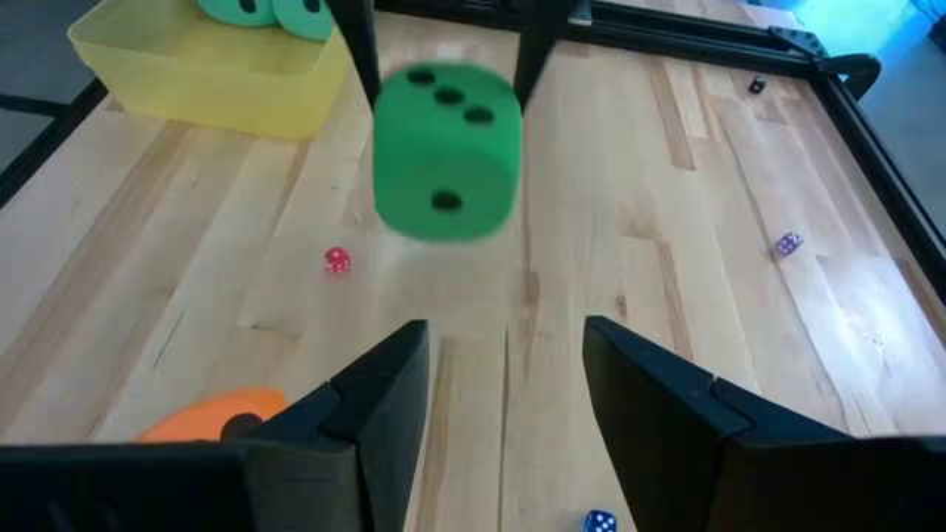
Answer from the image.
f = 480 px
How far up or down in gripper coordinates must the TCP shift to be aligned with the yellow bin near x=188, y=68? up: 0.068 m
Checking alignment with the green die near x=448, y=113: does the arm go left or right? left
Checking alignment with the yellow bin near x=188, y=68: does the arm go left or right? left
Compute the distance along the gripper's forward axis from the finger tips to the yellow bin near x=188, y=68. roughly 0.286 m
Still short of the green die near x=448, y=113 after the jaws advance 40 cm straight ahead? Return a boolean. false
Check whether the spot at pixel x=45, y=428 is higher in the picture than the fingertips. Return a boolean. false
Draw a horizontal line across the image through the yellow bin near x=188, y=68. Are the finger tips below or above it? below
